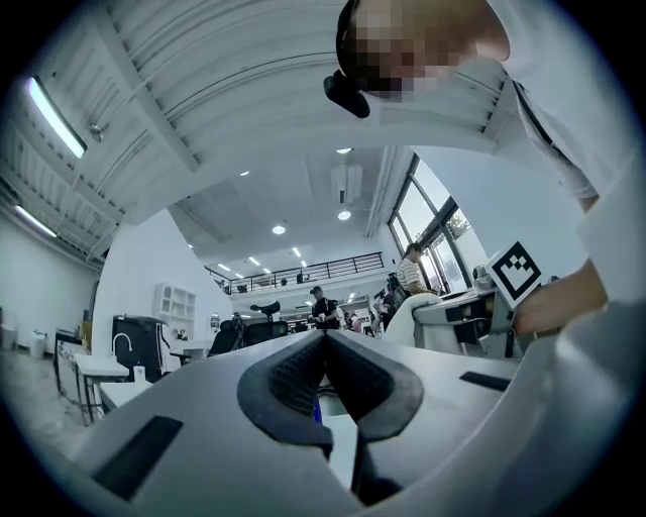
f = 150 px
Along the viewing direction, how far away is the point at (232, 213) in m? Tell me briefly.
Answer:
5.90 m.
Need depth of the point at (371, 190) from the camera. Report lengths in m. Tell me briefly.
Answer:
Roughly 5.69 m from the viewpoint.
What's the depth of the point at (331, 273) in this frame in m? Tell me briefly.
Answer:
Roughly 6.87 m from the viewpoint.
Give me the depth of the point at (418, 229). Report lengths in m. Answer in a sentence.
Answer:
It's about 4.64 m away.
